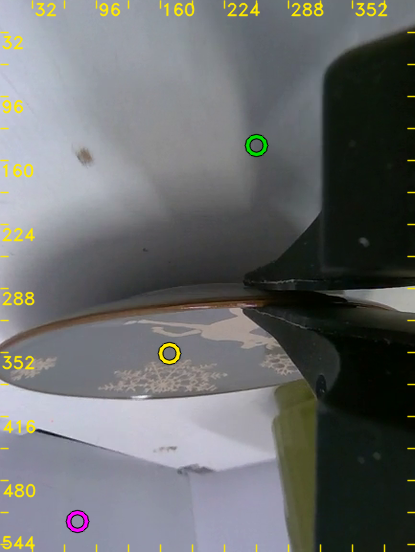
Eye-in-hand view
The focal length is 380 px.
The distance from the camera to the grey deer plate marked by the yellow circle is 229 mm.
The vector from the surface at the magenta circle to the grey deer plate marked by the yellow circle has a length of 356 mm.
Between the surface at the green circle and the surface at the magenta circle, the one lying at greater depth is the surface at the magenta circle.
